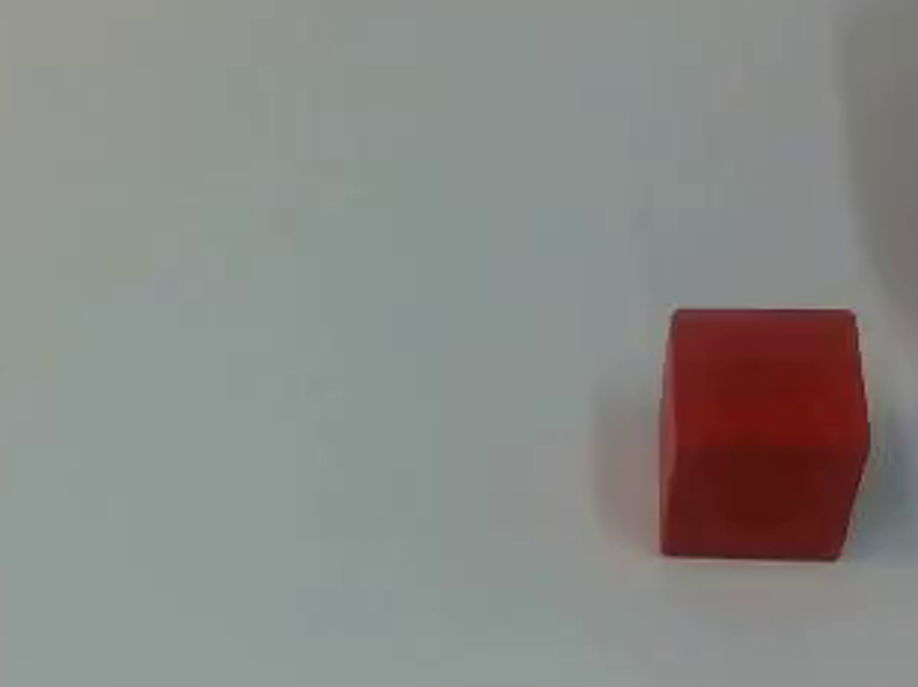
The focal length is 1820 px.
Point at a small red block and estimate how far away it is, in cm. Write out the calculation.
Location: (762, 408)
Endpoints: (765, 313), (765, 557)
Size in the image = 557 - 313 = 244 px
Real size ≈ 6.6 cm
Distance = focal length * real size / size in the image = 1820 * 6.6 / 244 = 49.2 cm
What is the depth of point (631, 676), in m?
0.48
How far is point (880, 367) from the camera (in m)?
0.55
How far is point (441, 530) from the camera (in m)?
0.52
